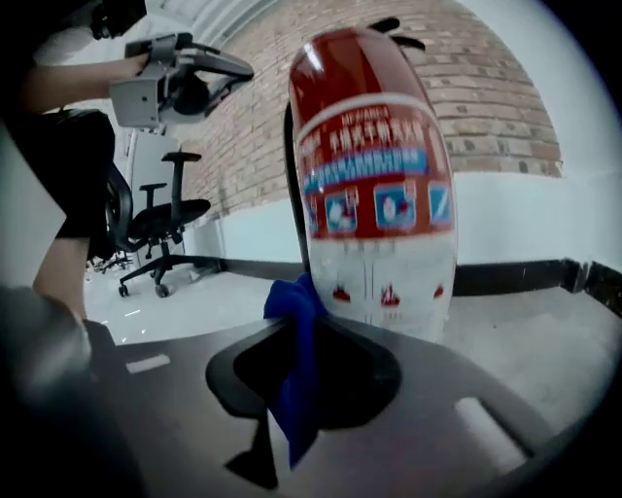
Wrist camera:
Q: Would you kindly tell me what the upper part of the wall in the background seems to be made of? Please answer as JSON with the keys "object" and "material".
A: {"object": "upper part of the wall", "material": "brick"}
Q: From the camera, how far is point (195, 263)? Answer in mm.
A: Its depth is about 823 mm.
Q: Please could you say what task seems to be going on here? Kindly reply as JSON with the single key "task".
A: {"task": "handling a red and white cylindrical container with a gripper"}
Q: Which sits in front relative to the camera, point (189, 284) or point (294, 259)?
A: It looks like point (294, 259) is nearer.
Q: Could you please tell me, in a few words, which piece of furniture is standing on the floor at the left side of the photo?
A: A black office chair
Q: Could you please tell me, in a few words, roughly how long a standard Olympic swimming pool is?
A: 50 metres
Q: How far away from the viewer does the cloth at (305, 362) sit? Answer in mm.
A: Looks like 96 mm.
